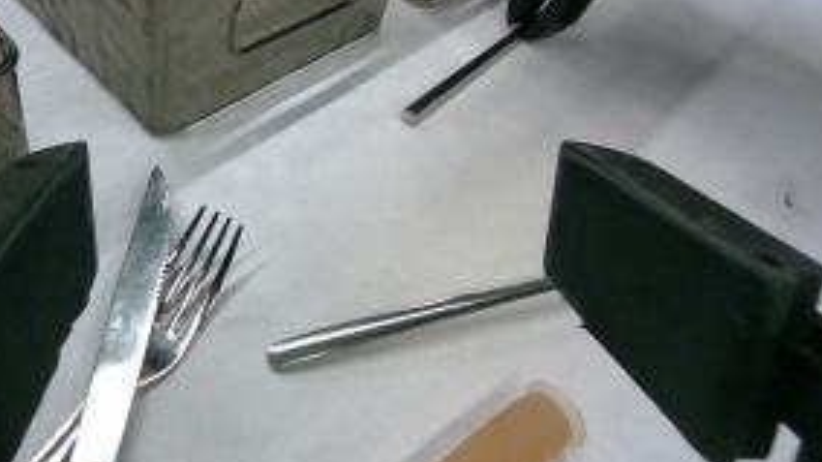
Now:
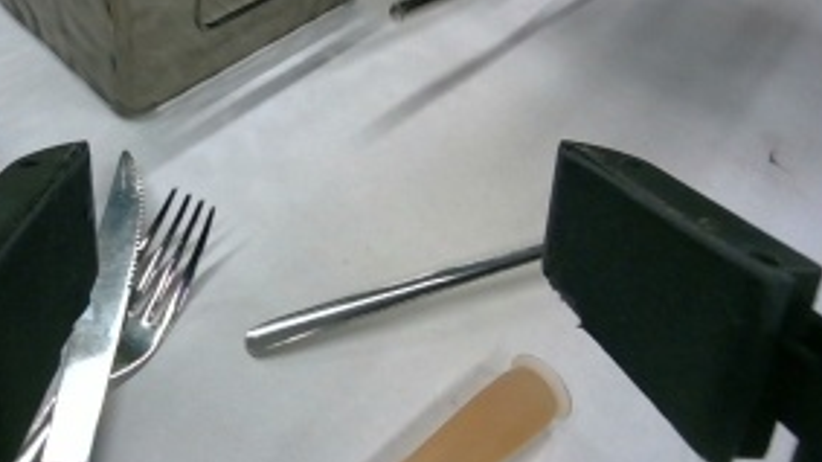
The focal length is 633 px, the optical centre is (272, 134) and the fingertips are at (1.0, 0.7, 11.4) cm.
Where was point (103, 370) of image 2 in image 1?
[130, 377]
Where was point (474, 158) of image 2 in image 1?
[493, 188]
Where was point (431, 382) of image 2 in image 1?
[448, 404]
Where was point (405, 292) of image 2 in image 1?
[423, 315]
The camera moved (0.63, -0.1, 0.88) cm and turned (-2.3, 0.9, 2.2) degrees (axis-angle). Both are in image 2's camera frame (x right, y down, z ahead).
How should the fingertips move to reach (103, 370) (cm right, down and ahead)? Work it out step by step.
Same point in image 1: (130, 377)
Lens distortion: small
Corrected for the turn = (130, 377) rotated by (2.3, -0.9, -2.2) degrees = (131, 354)
Parallax in x = 131 - 103 = 28 px
Pixels from centre = 131 - 272 = -141 px
Depth = (focal length × move right - pixels from centre × move ahead) / parallax = (633 × 0.63 - (-141) × 0.88) / 28 = (398.79 - (-124.08)) / 28 = 522.87 / 28 = 18.7 cm
Right of the camera = (x - centre x) × depth / focal length = (103 - 272) × 18.7 / 633 = -5.0 cm
Down from the camera = (y - centre y) × depth / focal length = (370 - 134) × 18.7 / 633 = 7.0 cm
Offset = (right, down, depth) - fingertips = (-5.0, 7.0, 18.7) - (1.0, 0.7, 11.4) = (-6.0, 6.3, 7.3) cm
Between the fingers? no
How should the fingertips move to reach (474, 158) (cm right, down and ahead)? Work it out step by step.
Same point in image 1: (493, 188)
Lens distortion: small
Corrected for the turn = (493, 188) rotated by (2.3, -0.9, -2.2) degrees = (483, 154)
Parallax in x = 483 - 474 = 9 px, too small to triangulate
Depth ≈ 26.7 cm
Right of the camera = (x - centre x) × depth / focal length = (474 - 272) × 26.7 / 633 = 8.5 cm
Down from the camera = (y - centre y) × depth / focal length = (158 - 134) × 26.7 / 633 = 1.0 cm
Offset = (right, down, depth) - fingertips = (8.5, 1.0, 26.7) - (1.0, 0.7, 11.4) = (7.5, 0.3, 15.3) cm
Between the fingers? no
